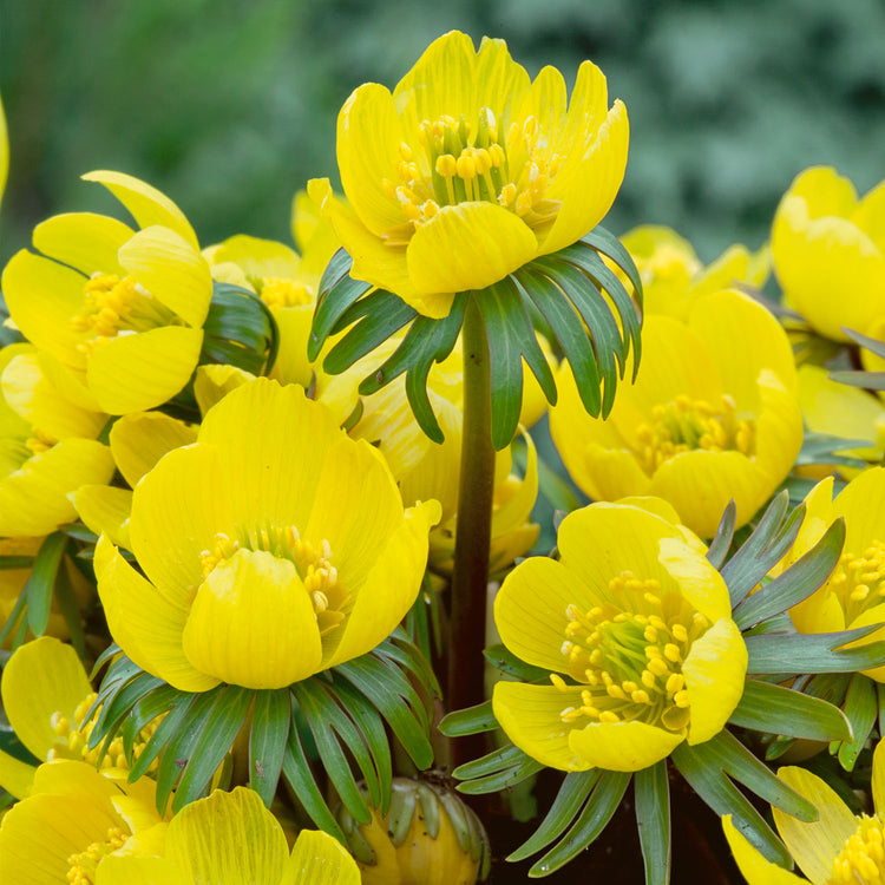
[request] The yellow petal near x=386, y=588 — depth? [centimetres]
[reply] 16.0 cm
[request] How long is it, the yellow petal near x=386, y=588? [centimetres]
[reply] 1.7 cm
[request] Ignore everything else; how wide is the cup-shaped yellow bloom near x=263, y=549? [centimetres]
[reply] 3.0 cm
